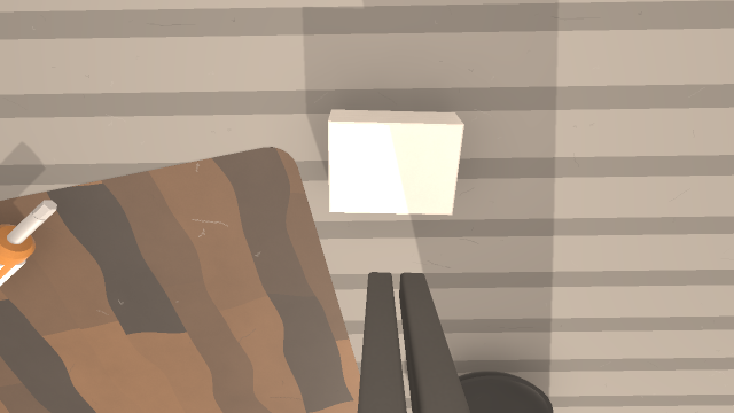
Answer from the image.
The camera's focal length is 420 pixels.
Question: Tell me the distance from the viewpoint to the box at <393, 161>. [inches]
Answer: 8.0

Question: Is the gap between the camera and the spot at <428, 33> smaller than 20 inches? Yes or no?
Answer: Yes

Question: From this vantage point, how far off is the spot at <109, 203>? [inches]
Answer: 9.5

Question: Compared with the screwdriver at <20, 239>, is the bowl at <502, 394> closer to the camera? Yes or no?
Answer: No

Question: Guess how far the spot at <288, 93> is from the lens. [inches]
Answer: 8.4

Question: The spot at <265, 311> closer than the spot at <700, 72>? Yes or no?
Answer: No

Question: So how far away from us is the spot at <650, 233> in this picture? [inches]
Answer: 9.9

